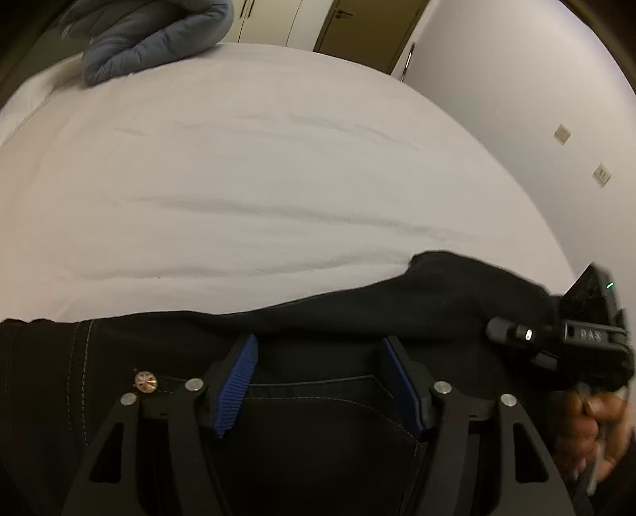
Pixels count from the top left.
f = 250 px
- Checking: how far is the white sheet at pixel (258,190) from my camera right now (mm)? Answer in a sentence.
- The white sheet at pixel (258,190) sits about 183 millimeters away.
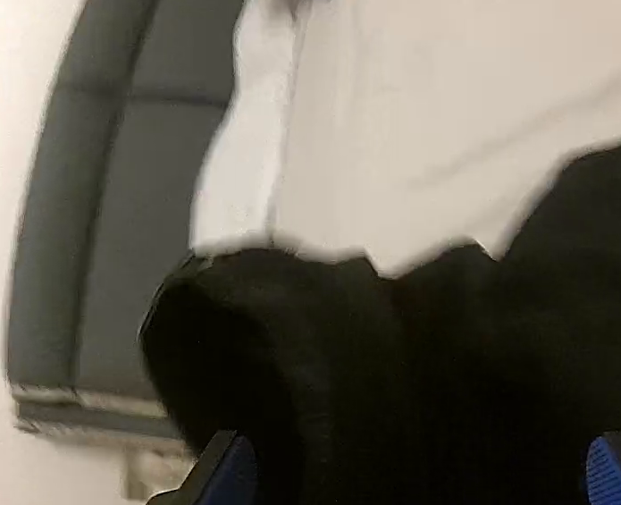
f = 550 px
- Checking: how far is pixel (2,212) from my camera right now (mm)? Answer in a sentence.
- Pixel (2,212) sits about 1497 millimeters away.
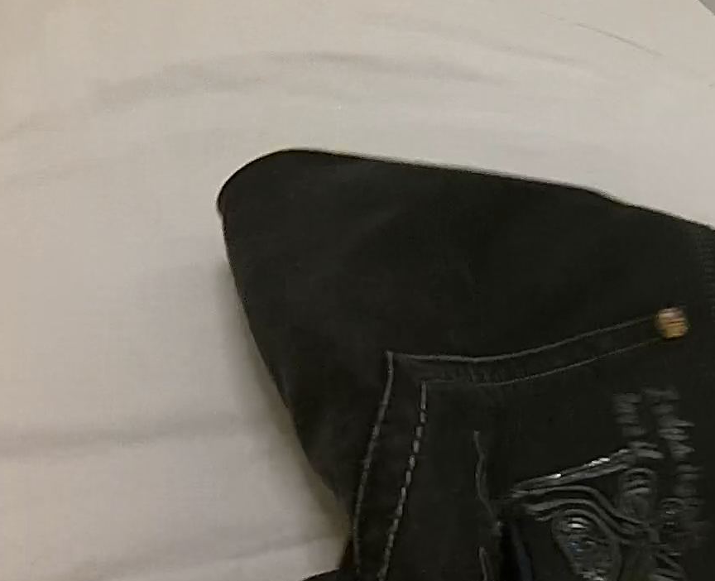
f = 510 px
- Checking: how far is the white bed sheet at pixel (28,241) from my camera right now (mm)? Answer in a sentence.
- The white bed sheet at pixel (28,241) sits about 173 millimeters away.
